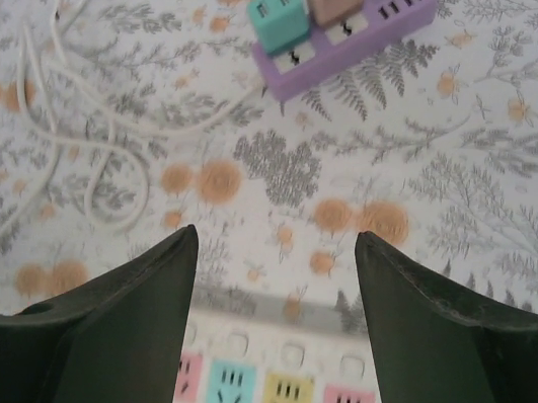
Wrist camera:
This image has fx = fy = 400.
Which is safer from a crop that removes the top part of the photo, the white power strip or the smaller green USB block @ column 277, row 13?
the white power strip
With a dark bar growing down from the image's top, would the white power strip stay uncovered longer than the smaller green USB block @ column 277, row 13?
yes
